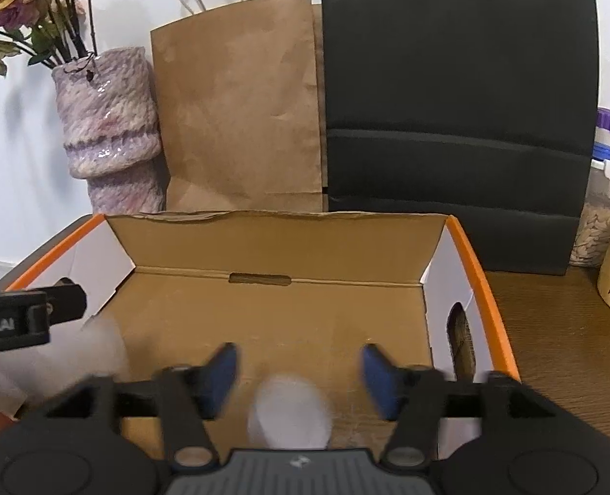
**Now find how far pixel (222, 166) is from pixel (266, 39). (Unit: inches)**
about 5.9 inches

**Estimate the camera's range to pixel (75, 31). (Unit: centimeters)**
about 31.2 centimeters

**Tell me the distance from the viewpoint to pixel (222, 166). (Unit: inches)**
about 15.5 inches

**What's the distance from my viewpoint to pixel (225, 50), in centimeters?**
about 33.9 centimeters

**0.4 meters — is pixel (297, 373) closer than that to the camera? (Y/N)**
Y

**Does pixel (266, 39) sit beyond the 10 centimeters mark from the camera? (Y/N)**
Y

